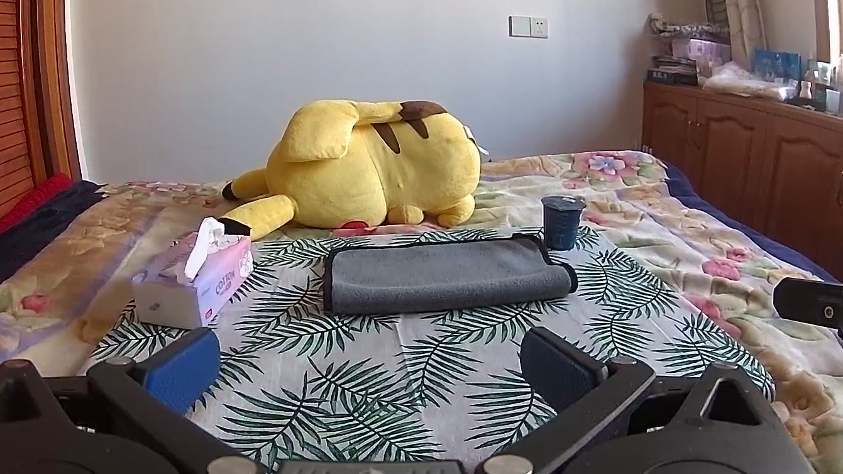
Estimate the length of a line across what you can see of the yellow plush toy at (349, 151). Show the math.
Physical size ≈ 21.5 cm
Edges: (346, 100), (354, 221)
Apparent size = sqrt((354 - 346)^2 + (221 - 100)^2) = 121 px
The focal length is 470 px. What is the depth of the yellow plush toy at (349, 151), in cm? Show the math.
Depth = focal length * physical size / apparent size = 470 * 21.5 / 121 = 83.5 cm
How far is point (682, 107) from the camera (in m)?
1.539
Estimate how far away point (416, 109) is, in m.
0.826
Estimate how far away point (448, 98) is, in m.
1.793
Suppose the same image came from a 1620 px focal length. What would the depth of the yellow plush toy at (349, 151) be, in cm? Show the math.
Depth = focal length * physical size / apparent size = 1620 * 21.5 / 121 = 287.9 cm
